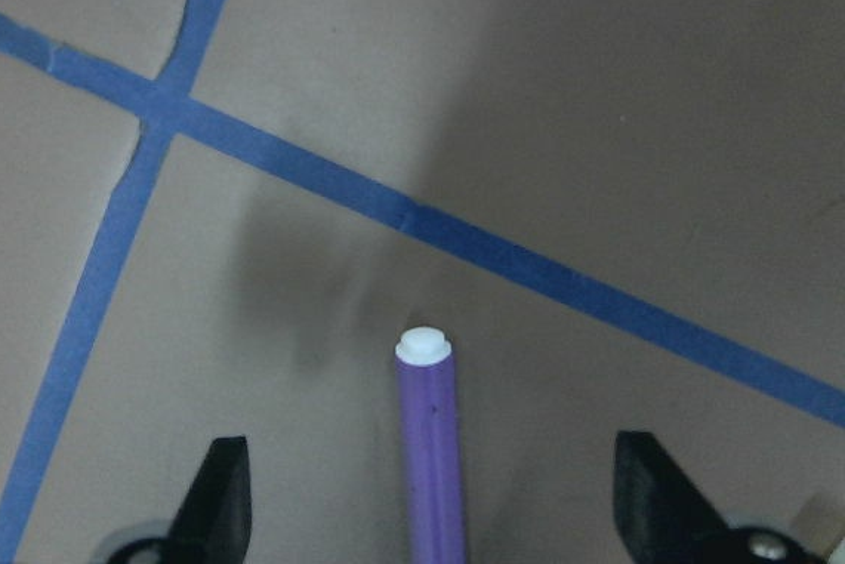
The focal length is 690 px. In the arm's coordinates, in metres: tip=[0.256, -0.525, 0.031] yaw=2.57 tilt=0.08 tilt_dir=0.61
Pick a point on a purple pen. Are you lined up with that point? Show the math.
Purple pen: pixel (425, 360)
Where the gripper would land: (425, 408)
Offset right in the image ≈ 0.000 m
Offset up in the image ≈ 0.014 m
Image right, in the arm's axes = (cos(yaw), sin(yaw)) = (cos(2.57), sin(2.57)) = (-0.841, 0.541)
Image up, in the arm's axes = (-sin(yaw), cos(yaw)) = (-0.541, -0.841)
Move = offset right × image right + offset up × image up = 0.000 × (-0.841, 0.541) + 0.014 × (-0.541, -0.841) = (-0.008, -0.012) m
Target = tip + move = (0.256, -0.525) + (-0.008, -0.012) = (0.248, -0.537) m
Length of the move = √((-0.008)² + (-0.012)²) = 0.014 m
Lined up (within 0.02 m)? 0.014 < 0.02, so yes
